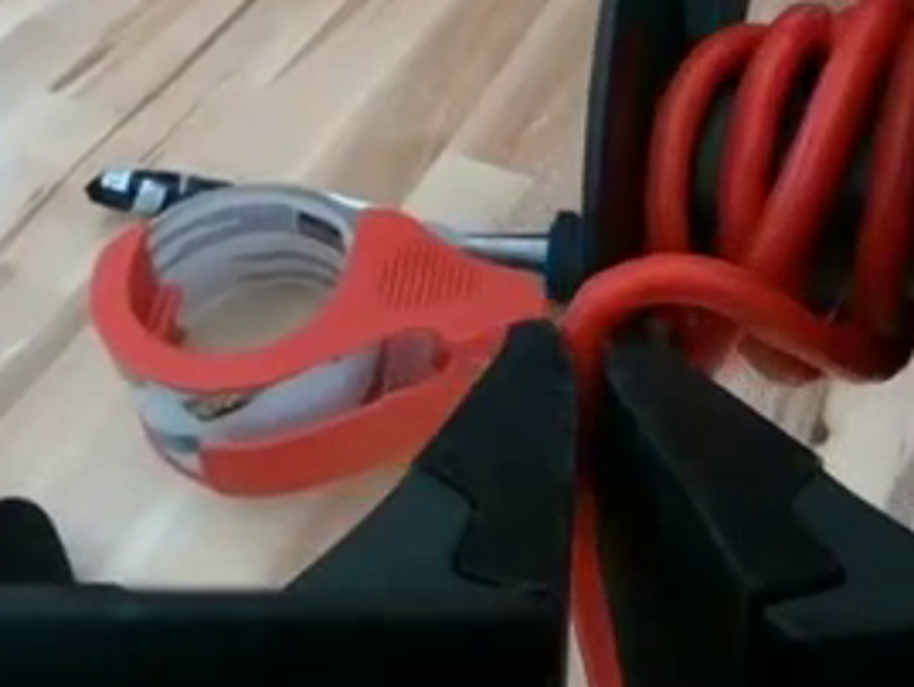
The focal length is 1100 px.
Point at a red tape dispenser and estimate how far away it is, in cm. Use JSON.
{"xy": [276, 416], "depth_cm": 31.3}
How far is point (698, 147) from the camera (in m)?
0.121
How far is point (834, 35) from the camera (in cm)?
11.8
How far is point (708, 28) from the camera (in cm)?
13.6
